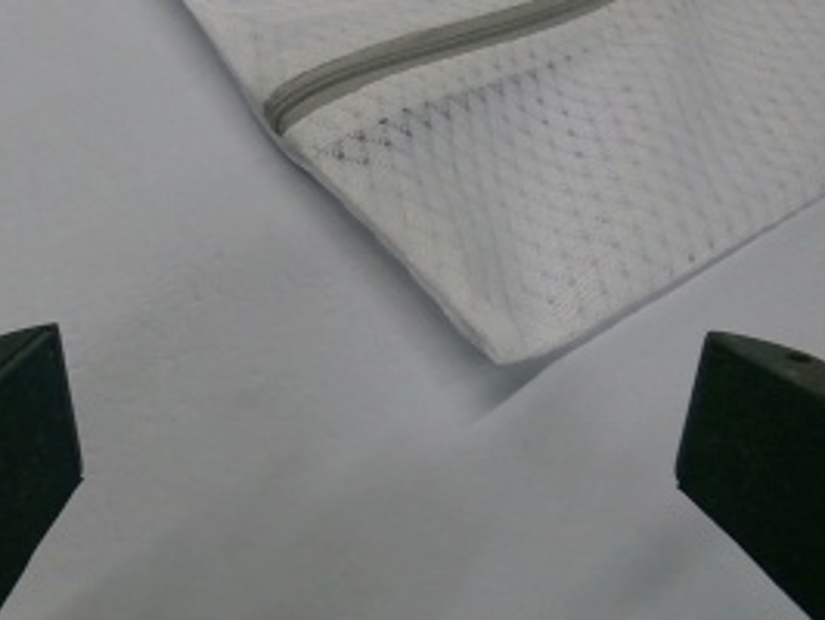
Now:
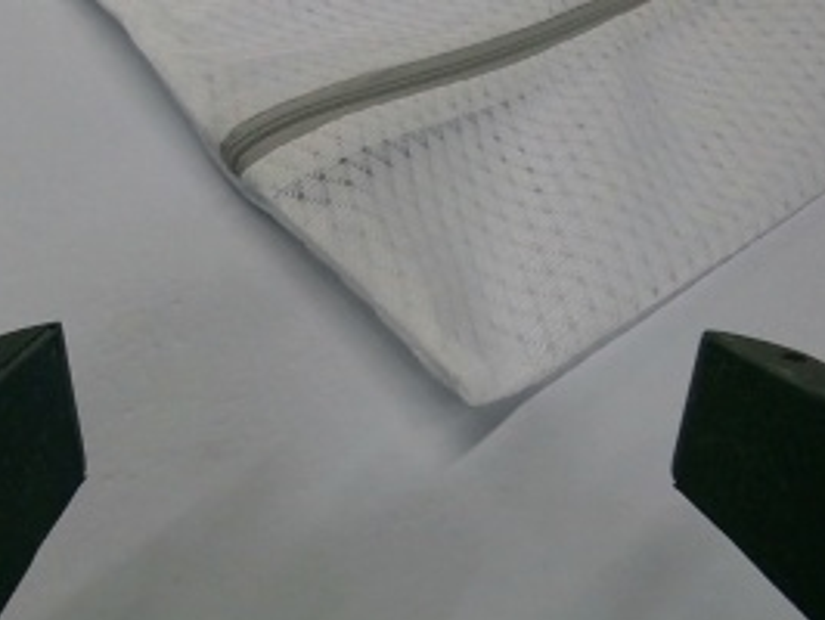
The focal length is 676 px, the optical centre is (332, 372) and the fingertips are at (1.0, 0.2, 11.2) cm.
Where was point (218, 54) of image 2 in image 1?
[265, 14]
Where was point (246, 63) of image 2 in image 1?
[292, 22]
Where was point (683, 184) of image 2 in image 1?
[730, 150]
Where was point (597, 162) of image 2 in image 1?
[641, 126]
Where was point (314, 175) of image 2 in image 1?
[355, 135]
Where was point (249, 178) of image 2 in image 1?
[291, 137]
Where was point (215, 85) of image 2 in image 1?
[261, 44]
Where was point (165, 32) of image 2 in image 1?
out of view
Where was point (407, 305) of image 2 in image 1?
[440, 265]
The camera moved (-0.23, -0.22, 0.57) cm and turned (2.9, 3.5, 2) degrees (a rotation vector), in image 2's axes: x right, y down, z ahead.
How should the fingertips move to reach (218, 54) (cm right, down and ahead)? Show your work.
Match in image 1: (265, 14)
Lens distortion: small
With the camera's turn undone = (265, 14) rotated by (-2.9, -3.5, -2) degrees = (213, 57)
Disparity in x = 213 − 218 = -5 px, too small to triangulate
Depth by eye ≈ 19.0 cm
Right of the camera = (x − centre x) × depth ÷ focal length = (218 − 332) × 19.0 ÷ 676 = -3.2 cm
Down from the camera = (y − centre y) × depth ÷ focal length = (54 − 372) × 19.0 ÷ 676 = -8.9 cm
From the fingertips = (right, down, depth) − fingertips = (-3.2, -8.9, 19.0) − (1.0, 0.2, 11.2) = (-4.2, -9.1, 7.8) cm
Between the fingers? no
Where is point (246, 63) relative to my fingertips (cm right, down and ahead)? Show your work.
Match in image 1: (292, 22)
Lens distortion: small
With the camera's turn undone = (292, 22) rotated by (-2.9, -3.5, -2) degrees = (240, 65)
Disparity in x = 240 − 246 = -6 px, too small to triangulate
Depth by eye ≈ 18.1 cm
Right of the camera = (x − centre x) × depth ÷ focal length = (246 − 332) × 18.1 ÷ 676 = -2.3 cm
Down from the camera = (y − centre y) × depth ÷ focal length = (63 − 372) × 18.1 ÷ 676 = -8.3 cm
From the fingertips = (right, down, depth) − fingertips = (-2.3, -8.3, 18.1) − (1.0, 0.2, 11.2) = (-3.3, -8.5, 6.9) cm
Between the fingers? no
